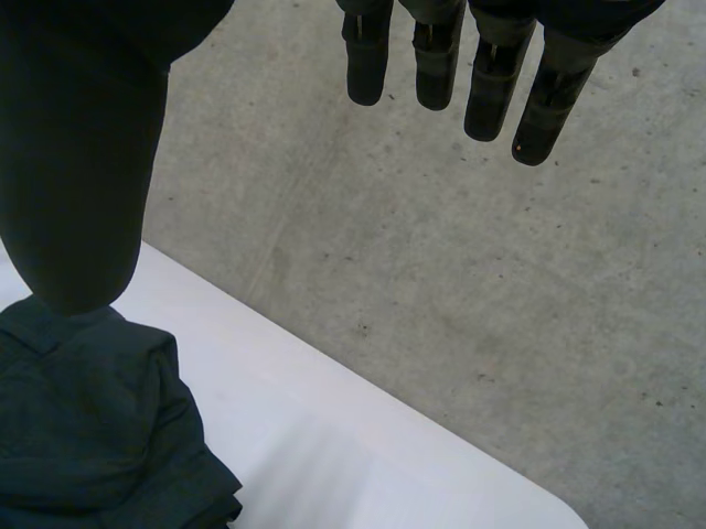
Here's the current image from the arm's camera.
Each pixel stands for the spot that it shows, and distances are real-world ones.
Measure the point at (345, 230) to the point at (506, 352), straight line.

32.0 cm

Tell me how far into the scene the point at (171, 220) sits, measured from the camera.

80.1 cm

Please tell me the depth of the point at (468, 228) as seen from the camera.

67.0 cm

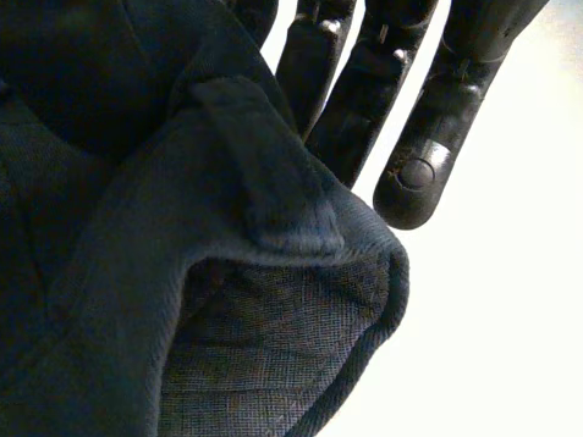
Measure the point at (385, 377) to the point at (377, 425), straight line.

5.7 cm

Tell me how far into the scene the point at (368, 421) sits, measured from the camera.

56.9 cm

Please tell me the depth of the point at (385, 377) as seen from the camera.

60.0 cm

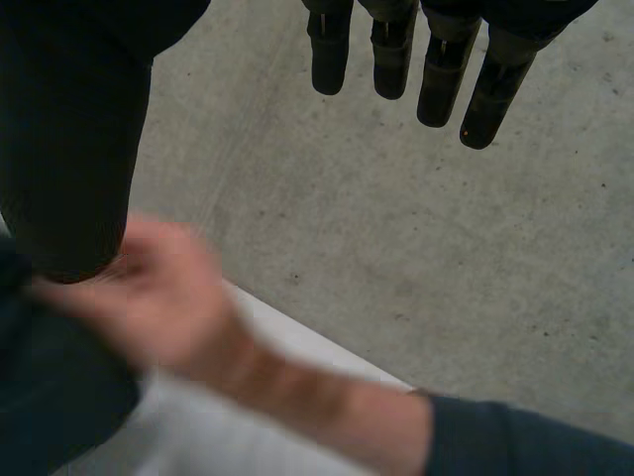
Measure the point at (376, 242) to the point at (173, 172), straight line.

41.0 cm

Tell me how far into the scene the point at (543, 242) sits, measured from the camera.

65.0 cm

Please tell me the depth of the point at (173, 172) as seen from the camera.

75.4 cm

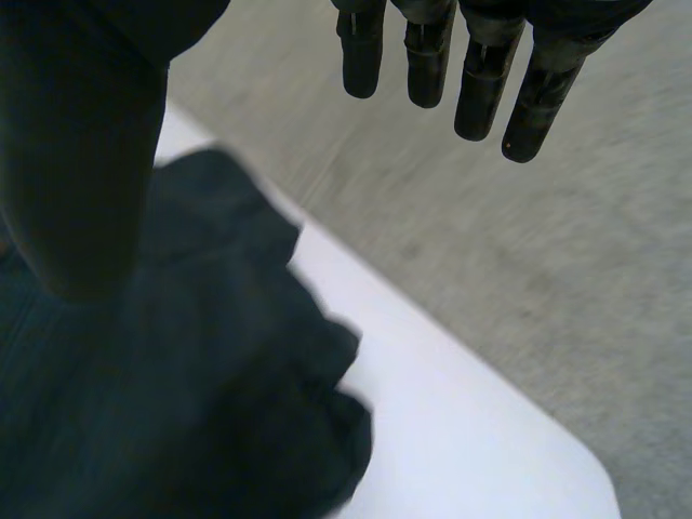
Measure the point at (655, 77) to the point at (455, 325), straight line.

43.8 cm

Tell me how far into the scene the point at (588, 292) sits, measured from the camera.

61.9 cm

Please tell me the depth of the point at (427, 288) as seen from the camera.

71.1 cm

